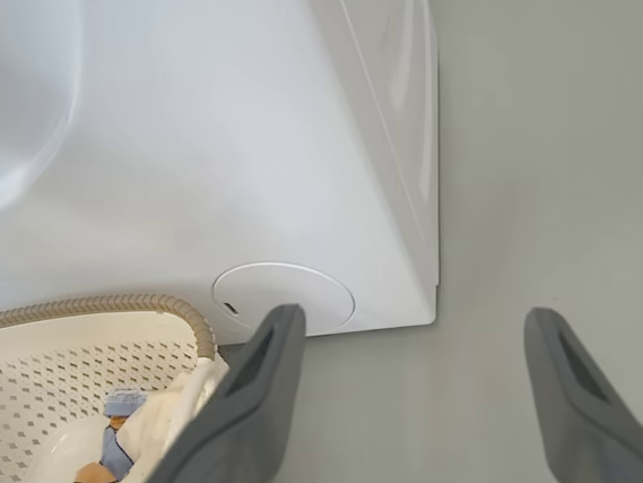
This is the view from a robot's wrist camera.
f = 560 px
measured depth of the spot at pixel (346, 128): 28.2 centimeters
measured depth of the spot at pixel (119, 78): 27.4 centimeters
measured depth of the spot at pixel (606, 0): 62.3 centimeters
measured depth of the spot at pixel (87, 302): 41.3 centimeters
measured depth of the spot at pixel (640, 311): 39.0 centimeters
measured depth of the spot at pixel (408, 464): 39.3 centimeters
